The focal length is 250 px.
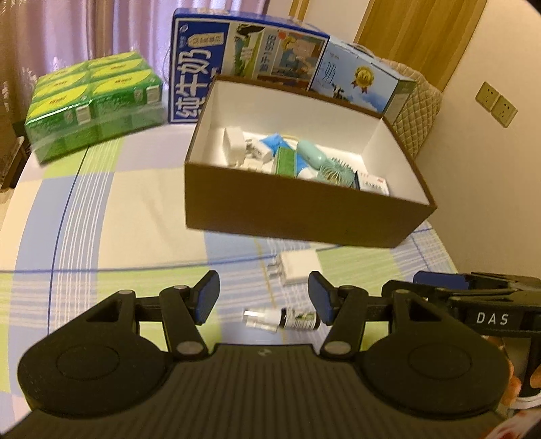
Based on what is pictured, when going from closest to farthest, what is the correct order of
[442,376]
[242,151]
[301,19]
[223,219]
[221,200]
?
1. [442,376]
2. [221,200]
3. [223,219]
4. [242,151]
5. [301,19]

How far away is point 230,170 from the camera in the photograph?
9.76 inches

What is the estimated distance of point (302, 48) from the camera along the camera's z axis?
0.386 metres

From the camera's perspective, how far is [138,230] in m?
0.310

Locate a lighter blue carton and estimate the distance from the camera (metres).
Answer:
[358, 80], 0.454 metres

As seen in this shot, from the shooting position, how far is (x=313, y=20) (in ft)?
2.216

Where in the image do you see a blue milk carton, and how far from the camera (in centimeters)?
(202,78), 39.5 centimeters

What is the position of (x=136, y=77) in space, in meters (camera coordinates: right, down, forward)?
(-0.238, -0.256, 0.376)

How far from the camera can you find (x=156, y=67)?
1.113 metres

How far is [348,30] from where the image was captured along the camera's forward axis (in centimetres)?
54.4

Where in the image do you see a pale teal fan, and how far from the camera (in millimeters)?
(333, 168), 427 millimeters

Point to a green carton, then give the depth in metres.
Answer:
(286,162), 0.369 metres

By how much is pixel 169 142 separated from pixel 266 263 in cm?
28.0

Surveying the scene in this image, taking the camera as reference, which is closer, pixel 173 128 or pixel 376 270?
pixel 376 270

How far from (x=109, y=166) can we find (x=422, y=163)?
1088mm

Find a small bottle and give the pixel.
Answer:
(284, 319)

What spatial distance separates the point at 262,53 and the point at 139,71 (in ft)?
0.793

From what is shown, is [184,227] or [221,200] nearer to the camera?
[221,200]

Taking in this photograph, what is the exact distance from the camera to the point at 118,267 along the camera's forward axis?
272mm

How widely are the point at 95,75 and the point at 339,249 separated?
21.94 inches

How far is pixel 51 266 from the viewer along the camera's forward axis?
240 millimetres

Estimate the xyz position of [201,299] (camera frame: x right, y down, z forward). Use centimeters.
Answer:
(-2.8, 3.8, 10.6)

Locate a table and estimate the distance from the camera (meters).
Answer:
[135, 209], 0.327 meters
